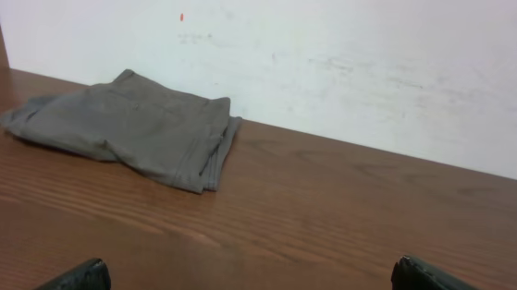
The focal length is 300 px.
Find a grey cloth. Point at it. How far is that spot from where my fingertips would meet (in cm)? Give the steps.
Where the fingertips would meet: pixel (249, 273), depth ≈ 9.5 cm
Grey cloth: pixel (129, 121), depth ≈ 43.0 cm
Ahead = object depth - fingertip depth = 43.0 - 9.5 = 33.5 cm
Right of the fingertips ≈ -17.4 cm
Down from the fingertips ≈ -9.9 cm
Total distance = sqrt(ahead^2 + right^2 + down^2) = sqrt(33.5^2 + (-17.4)^2 + (-9.9)^2) = 39.0 cm
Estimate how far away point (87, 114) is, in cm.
40.6
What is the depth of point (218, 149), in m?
0.44
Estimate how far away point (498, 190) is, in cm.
57.1
